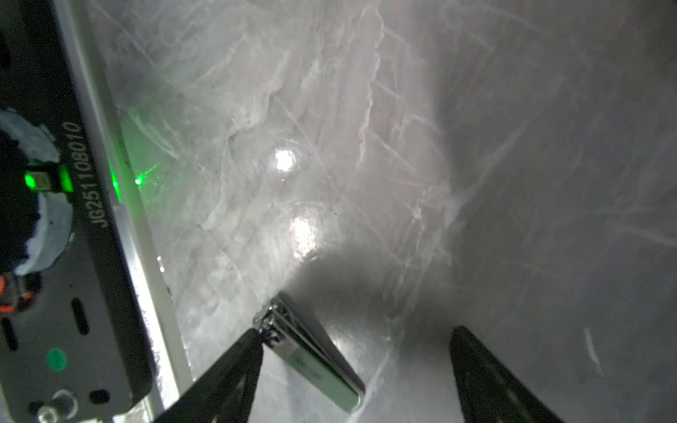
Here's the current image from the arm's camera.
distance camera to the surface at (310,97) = 96 millimeters
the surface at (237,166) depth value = 102 millimeters
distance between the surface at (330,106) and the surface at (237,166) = 46 millimeters
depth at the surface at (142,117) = 106 millimeters
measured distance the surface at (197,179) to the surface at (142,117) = 37 millimeters
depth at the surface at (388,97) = 92 millimeters
